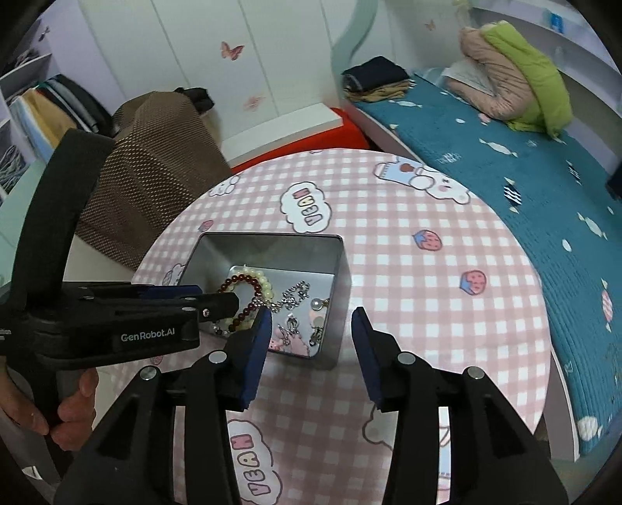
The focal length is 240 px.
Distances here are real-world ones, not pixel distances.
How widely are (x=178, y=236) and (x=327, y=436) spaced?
340 mm

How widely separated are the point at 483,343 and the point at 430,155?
73.0 centimetres

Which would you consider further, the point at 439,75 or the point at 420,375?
the point at 439,75

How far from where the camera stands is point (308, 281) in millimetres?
241

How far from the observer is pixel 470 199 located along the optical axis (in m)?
0.245

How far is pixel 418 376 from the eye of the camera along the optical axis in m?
0.066

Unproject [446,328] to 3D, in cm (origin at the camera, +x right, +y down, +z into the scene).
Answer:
(11.9, 6.6, 18.1)

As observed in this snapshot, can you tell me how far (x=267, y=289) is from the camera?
0.788 feet

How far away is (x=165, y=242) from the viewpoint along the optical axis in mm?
343

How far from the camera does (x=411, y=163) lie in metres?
0.300

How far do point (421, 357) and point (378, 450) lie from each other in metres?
0.088

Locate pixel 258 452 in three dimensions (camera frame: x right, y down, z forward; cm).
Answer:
(-4.7, 17.8, 15.6)

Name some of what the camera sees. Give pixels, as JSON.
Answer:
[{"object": "teal cover", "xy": [525, 187]}]

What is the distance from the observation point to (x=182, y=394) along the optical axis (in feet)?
0.205

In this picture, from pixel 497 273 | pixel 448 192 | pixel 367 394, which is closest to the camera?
pixel 367 394

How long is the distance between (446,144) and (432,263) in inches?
29.42

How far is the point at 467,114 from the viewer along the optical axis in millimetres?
818
